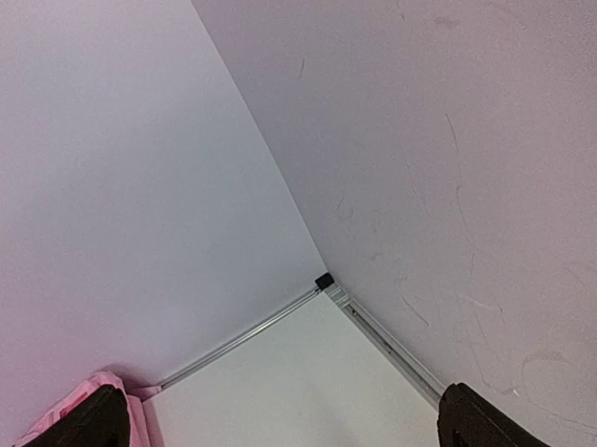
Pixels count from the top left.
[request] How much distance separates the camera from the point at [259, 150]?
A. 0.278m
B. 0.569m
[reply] B. 0.569m
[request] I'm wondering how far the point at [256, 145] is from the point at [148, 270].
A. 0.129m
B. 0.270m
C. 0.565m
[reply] B. 0.270m
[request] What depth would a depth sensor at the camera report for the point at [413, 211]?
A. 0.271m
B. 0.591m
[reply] A. 0.271m
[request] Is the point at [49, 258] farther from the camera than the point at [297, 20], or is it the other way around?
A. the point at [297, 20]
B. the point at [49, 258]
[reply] B. the point at [49, 258]
